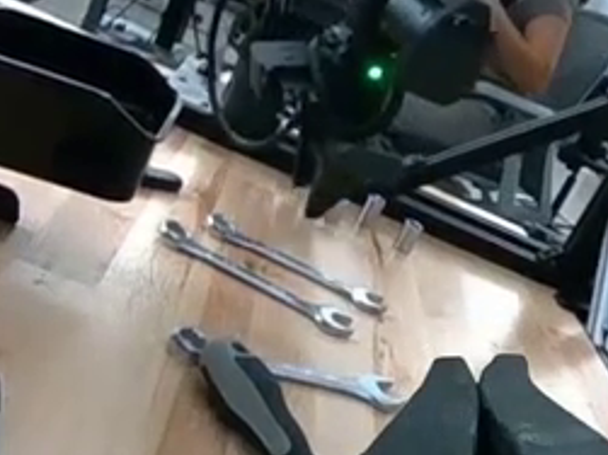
- the spot at [449, 405] camera distance (millimetres): 87
- nearer item, the spot at [383, 320] vs the spot at [371, 424]: spot at [371, 424]
- camera-to-spot at [69, 441] distance (millimetres): 337
